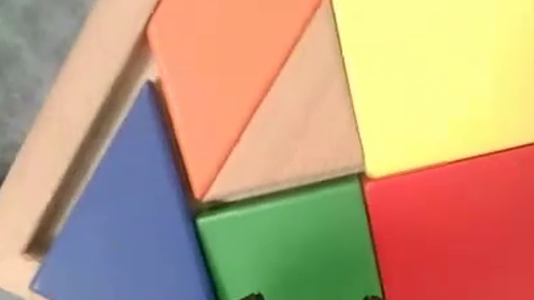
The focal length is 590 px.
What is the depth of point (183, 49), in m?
0.117
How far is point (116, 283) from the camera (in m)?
0.130
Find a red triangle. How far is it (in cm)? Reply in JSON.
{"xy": [476, 236], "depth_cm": 12.8}
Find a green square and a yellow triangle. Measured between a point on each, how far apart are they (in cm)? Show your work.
Green square: at (295, 248), depth ≈ 12.8 cm
Yellow triangle: at (471, 59), depth ≈ 11.7 cm
Difference across the image ≈ 5.1 cm
Depth difference = 12.8 - 11.7 = 1.1 cm
Distance = √(difference across the image² + depth difference²) = √(5.1² + 1.1²) = 5.2 cm
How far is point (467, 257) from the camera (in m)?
0.130
